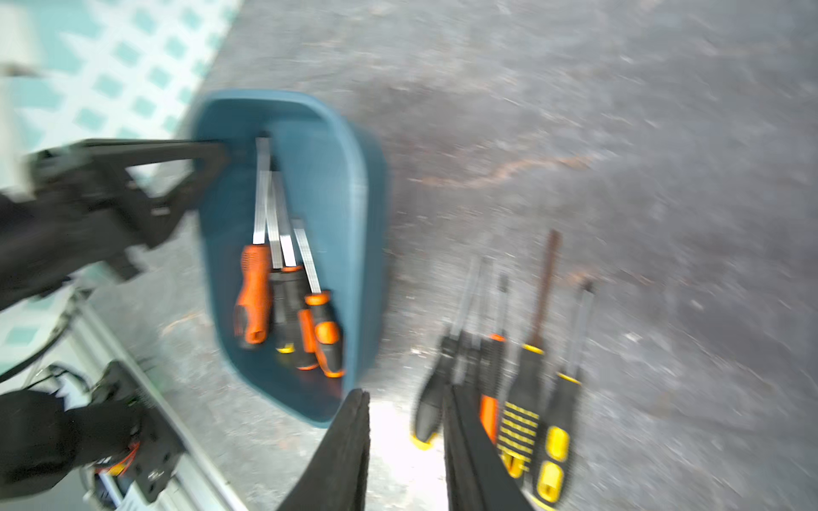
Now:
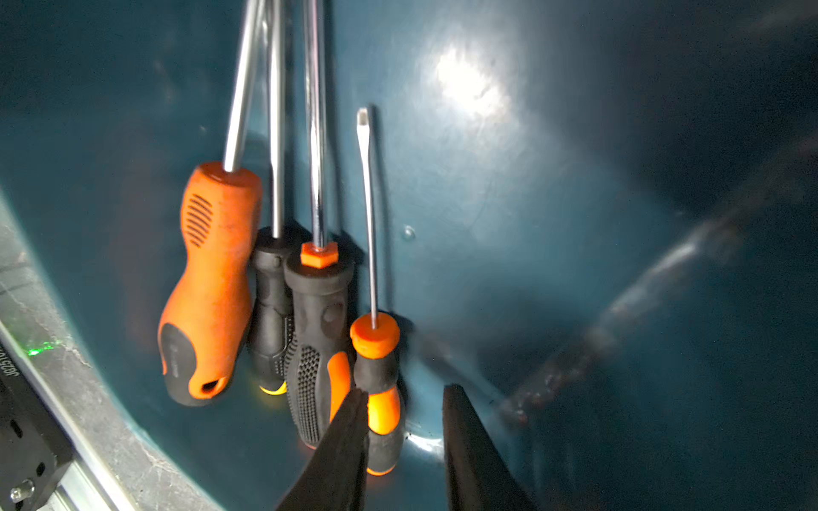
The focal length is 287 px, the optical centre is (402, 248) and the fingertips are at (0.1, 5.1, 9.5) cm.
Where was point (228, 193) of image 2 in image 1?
[257, 250]
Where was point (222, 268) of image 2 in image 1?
[257, 277]
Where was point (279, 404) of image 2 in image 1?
[287, 360]
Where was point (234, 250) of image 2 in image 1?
[261, 270]
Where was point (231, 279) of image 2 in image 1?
[261, 282]
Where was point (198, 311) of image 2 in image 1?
[250, 297]
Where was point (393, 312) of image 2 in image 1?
[327, 286]
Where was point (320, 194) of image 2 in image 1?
[289, 245]
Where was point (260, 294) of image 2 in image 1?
[273, 291]
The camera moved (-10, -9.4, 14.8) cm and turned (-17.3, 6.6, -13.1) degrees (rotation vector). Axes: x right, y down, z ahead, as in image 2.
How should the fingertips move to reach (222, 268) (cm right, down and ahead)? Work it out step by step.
Match in image 1: (257, 277)
Lens distortion: small
With the camera's turn undone = (257, 277) rotated by (17.3, -6.6, 13.1) degrees = (214, 147)
Shift in y = 147 - 268 = -121 px
Pixels from centre = 147 - 248 = -101 px
Depth = (focal length × move down - pixels from centre × move ahead) / shift = (287 × (-9.4) - (-101) × 14.8) / (-121) = (-2697.8 - (-1494.8)) / (-121) = -1203 / (-121) = 9.9 cm
Right of the camera = (x - centre x) × depth / focal length = (222 - 402) × 9.9 / 287 = -6.2 cm
Down from the camera = (y - centre y) × depth / focal length = (268 - 248) × 9.9 / 287 = 0.7 cm
Offset = (right, down, depth) - fingertips = (-6.2, 0.7, 9.9) - (0.1, 5.1, 9.5) = (-6.3, -4.4, 0.4) cm
Would the fingertips close on that exact spot? no
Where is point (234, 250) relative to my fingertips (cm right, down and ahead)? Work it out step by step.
Match in image 1: (261, 270)
Lens distortion: small
With the camera's turn undone = (261, 270) rotated by (17.3, -6.6, 13.1) degrees = (219, 140)
Shift in y = 140 - 250 = -110 px
Pixels from centre = 140 - 248 = -108 px
Depth = (focal length × move down - pixels from centre × move ahead) / shift = (287 × (-9.4) - (-108) × 14.8) / (-110) = (-2697.8 - (-1598.4)) / (-110) = -1099.4 / (-110) = 10.0 cm
Right of the camera = (x - centre x) × depth / focal length = (234 - 402) × 10.0 / 287 = -5.9 cm
Down from the camera = (y - centre y) × depth / focal length = (250 - 248) × 10.0 / 287 = 0.1 cm
Offset = (right, down, depth) - fingertips = (-5.9, 0.1, 10.0) - (0.1, 5.1, 9.5) = (-6.0, -5.0, 0.5) cm
Would the fingertips close on that exact spot? no
